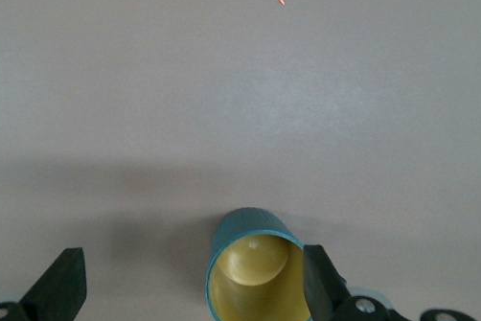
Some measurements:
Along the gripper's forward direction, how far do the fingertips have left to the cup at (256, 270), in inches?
6.7 in
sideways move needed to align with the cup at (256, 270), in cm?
right 4.7 cm
